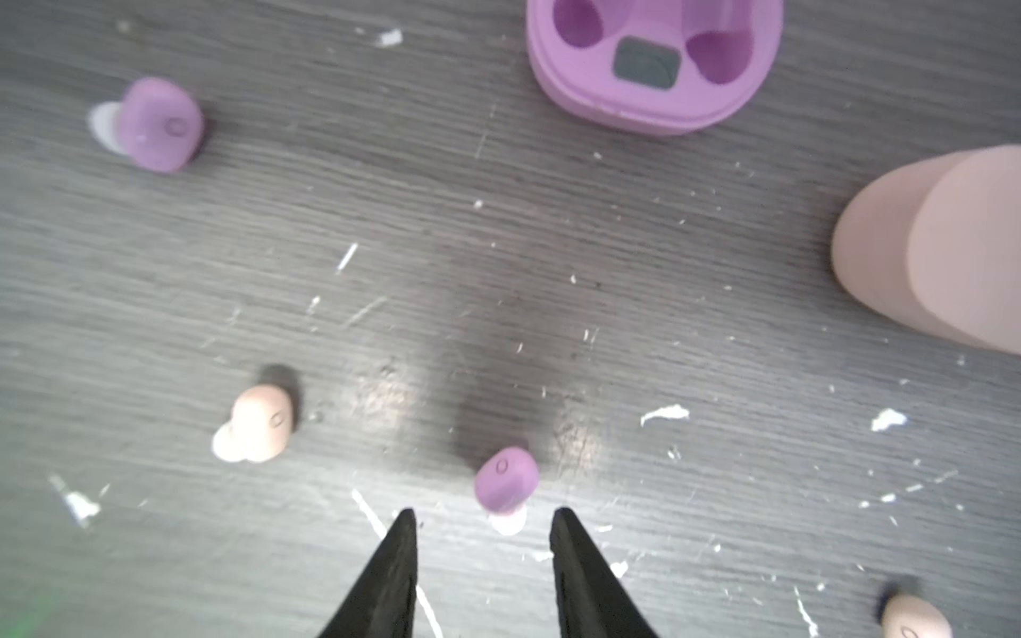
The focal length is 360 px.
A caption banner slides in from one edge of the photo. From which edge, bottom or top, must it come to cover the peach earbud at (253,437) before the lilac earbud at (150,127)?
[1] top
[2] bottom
[2] bottom
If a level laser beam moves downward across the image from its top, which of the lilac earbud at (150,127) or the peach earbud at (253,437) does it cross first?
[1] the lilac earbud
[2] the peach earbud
[1] the lilac earbud
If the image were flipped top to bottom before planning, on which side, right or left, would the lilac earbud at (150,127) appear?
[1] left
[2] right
[1] left
